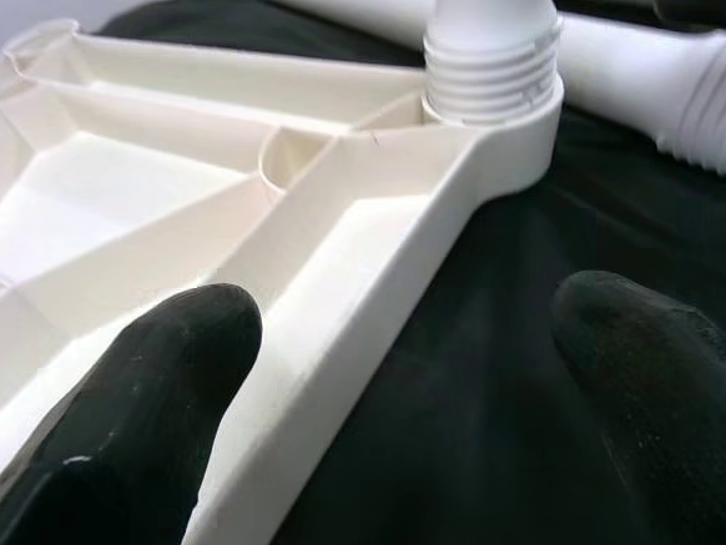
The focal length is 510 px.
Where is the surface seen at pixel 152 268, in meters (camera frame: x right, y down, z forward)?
(-0.075, -0.001, 0.179)

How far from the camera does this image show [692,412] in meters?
0.064

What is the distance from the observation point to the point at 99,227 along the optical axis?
21.9cm

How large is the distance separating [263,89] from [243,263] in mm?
118

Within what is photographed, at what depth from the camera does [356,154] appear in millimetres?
184

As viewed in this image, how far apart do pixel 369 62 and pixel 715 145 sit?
178 millimetres

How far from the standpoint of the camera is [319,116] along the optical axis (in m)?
0.229

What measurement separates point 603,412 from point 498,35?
12.2 centimetres

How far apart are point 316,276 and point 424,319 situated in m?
0.038

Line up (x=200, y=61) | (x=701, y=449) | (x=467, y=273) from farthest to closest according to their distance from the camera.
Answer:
(x=200, y=61) > (x=467, y=273) > (x=701, y=449)

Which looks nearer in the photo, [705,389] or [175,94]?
[705,389]

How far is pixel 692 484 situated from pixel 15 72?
0.339 metres

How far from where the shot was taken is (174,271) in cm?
18.3

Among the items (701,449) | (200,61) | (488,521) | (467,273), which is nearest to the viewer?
(701,449)

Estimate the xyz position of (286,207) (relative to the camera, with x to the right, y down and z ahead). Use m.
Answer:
(-0.025, -0.022, 0.169)

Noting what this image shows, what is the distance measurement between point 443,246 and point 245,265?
6.6 cm

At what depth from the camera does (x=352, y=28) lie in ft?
1.062

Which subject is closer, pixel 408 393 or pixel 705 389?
pixel 705 389

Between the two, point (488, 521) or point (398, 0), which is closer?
point (488, 521)

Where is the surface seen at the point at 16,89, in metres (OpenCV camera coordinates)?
(-0.188, -0.100, 0.271)

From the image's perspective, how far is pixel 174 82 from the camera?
0.269 meters

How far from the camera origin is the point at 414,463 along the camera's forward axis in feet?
0.434

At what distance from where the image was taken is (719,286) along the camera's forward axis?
0.149 meters
